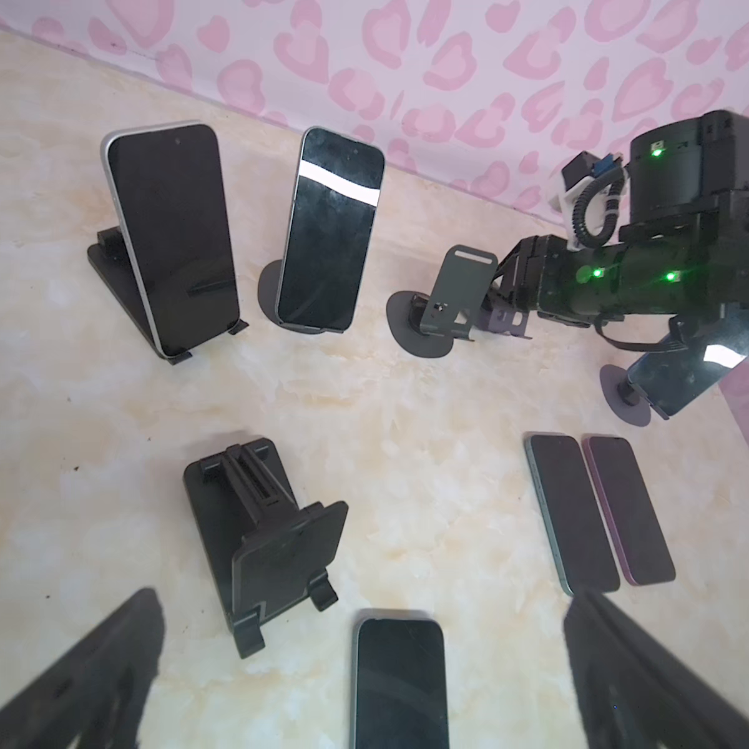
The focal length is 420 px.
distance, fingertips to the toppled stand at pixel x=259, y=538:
13.8 cm
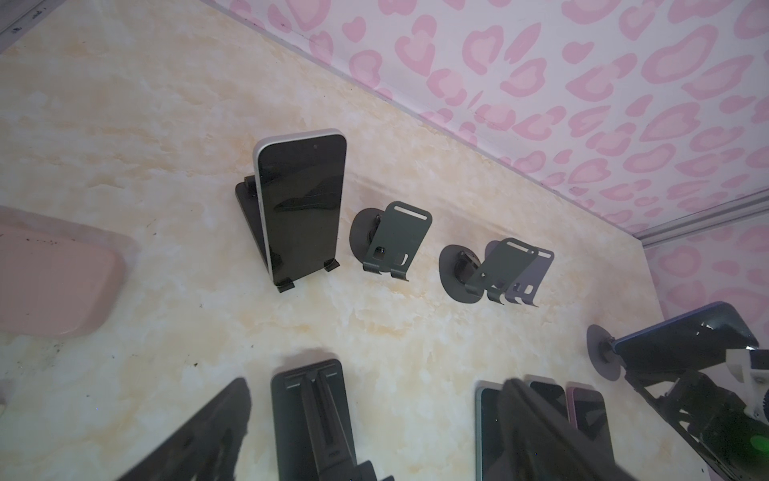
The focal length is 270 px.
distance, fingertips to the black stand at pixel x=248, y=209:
26.3 cm
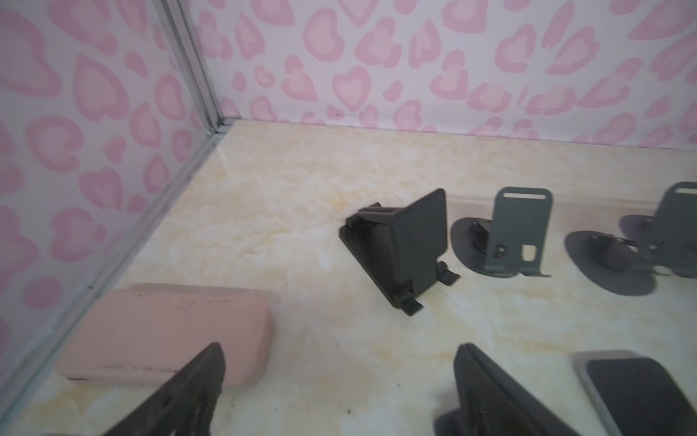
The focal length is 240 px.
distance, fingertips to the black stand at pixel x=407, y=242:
13.6 cm
